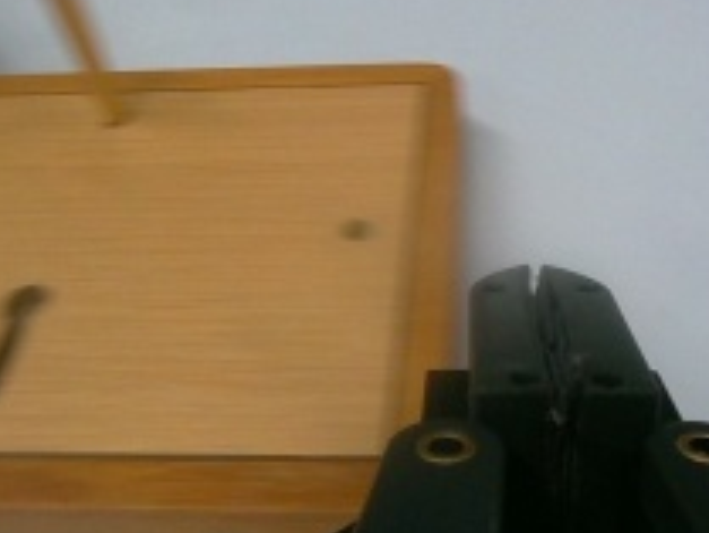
Q: Would you say point [418, 371] sits under 0.092 m away from the camera? Return a boolean.
A: False
Q: For the log: distance between point [418, 371] and point [39, 439], in m? Leave out the unit.
A: 0.069
Q: Checking: how far is point [188, 368] from point [228, 8], in m? Leave out the unit.
A: 0.166
Q: Distance from camera: which is greater, point [188, 368] or point [228, 8]?
A: point [228, 8]
